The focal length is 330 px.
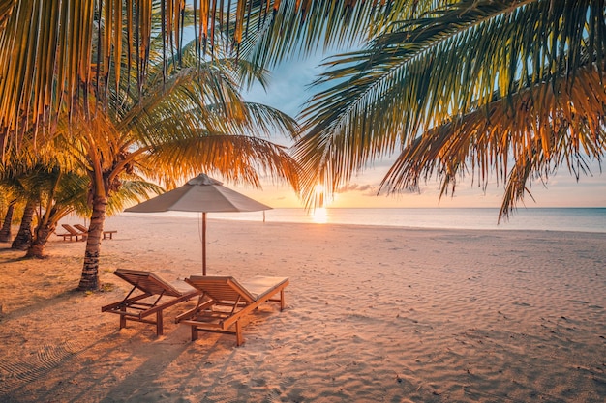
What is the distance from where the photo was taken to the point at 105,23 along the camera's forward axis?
86 centimetres

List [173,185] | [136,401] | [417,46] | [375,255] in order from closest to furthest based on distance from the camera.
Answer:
1. [417,46]
2. [136,401]
3. [173,185]
4. [375,255]

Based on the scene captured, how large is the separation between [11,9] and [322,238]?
638 inches

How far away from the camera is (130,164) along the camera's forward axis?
6.46m

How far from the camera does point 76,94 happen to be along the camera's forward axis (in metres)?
0.94

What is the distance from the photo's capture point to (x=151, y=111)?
498 cm

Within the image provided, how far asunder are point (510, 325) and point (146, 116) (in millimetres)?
6043

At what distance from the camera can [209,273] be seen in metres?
8.02

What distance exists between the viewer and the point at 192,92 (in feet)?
16.4

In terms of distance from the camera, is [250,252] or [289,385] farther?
[250,252]

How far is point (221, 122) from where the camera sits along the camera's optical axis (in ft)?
18.2

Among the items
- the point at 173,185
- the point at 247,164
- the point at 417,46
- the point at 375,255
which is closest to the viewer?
the point at 417,46

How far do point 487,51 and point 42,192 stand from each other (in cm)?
966

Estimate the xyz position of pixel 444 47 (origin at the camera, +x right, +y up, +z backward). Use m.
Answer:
(0.90, 0.97, -2.07)

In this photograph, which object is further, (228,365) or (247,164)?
(247,164)

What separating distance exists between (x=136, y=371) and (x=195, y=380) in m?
0.61

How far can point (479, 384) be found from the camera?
303cm

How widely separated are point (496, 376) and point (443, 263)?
6.70 meters

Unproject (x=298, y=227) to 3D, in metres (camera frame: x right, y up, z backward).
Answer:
(-0.35, -2.08, -26.05)

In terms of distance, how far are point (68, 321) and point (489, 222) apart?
38.7m

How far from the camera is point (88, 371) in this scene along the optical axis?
315 cm

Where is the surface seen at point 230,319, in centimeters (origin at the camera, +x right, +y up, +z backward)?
(-82, -134, -370)

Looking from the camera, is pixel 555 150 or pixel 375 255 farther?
pixel 375 255
